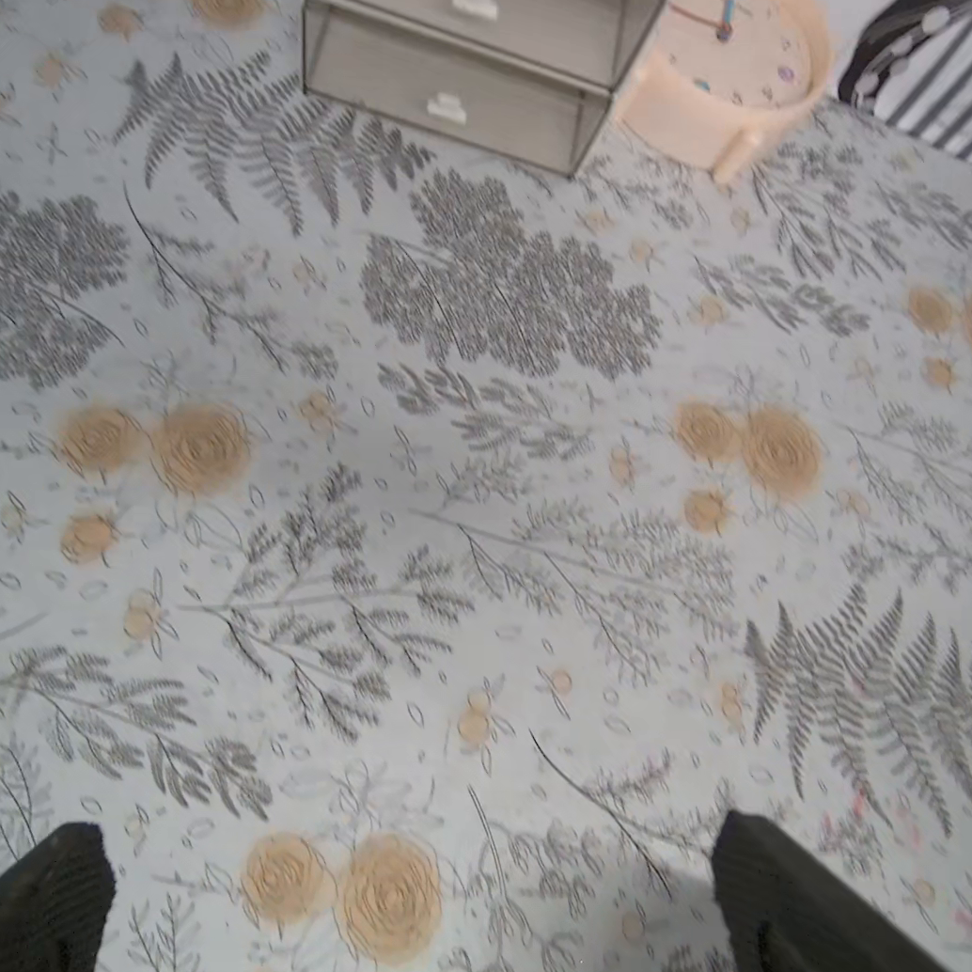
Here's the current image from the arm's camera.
> Do you know how far the fingertips are from the peach clock seen at 736,43?
16.7 inches
